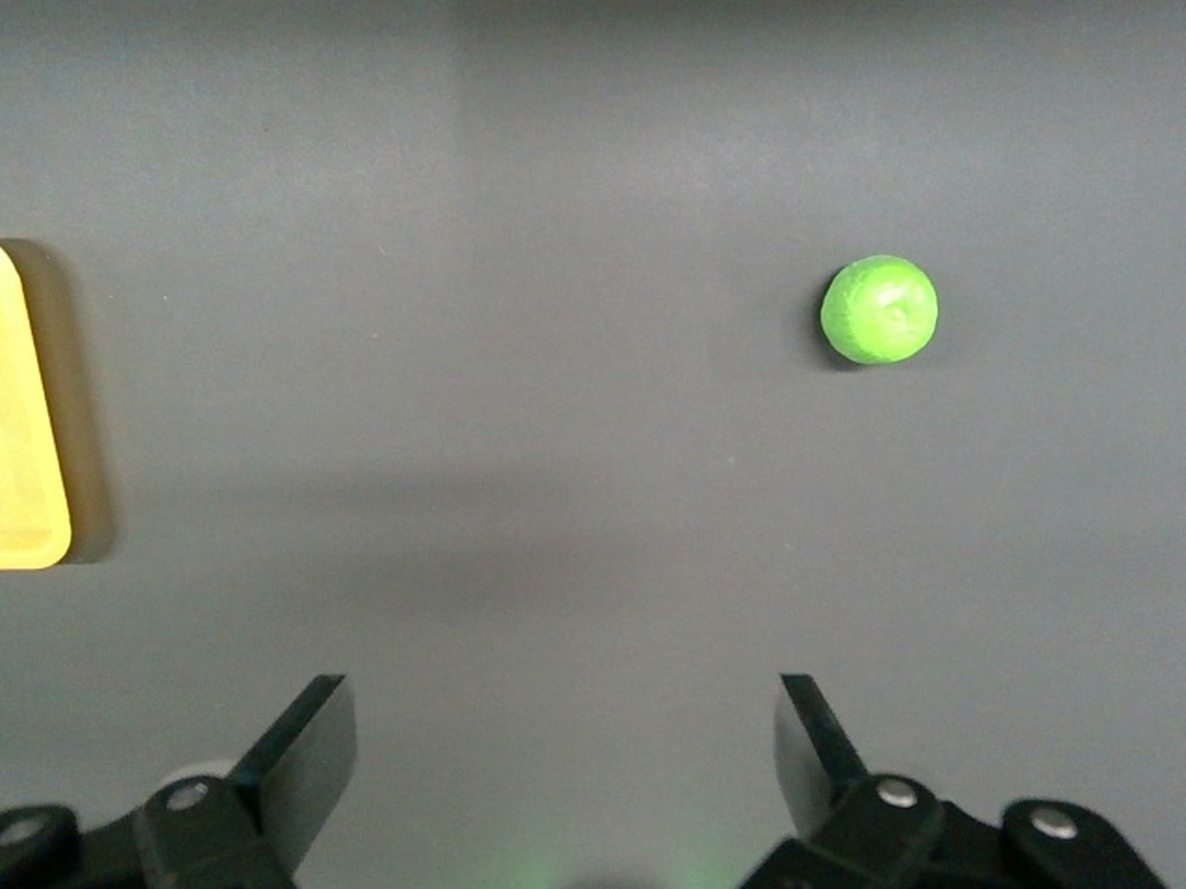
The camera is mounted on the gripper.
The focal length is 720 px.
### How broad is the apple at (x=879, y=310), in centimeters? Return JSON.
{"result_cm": 7.7}

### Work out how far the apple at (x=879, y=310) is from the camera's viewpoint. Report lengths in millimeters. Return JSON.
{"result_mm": 466}

